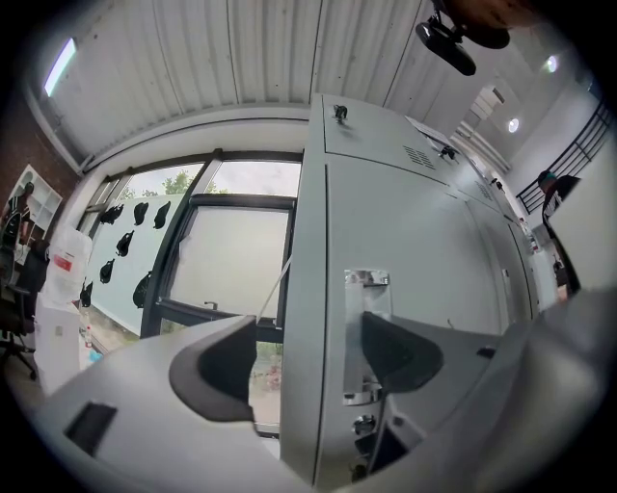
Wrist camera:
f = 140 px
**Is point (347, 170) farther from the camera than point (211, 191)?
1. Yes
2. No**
2.

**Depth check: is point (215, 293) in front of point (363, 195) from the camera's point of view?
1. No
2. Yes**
1.

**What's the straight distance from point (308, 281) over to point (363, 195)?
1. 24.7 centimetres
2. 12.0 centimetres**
2.

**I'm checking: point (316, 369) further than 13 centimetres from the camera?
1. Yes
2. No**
2.

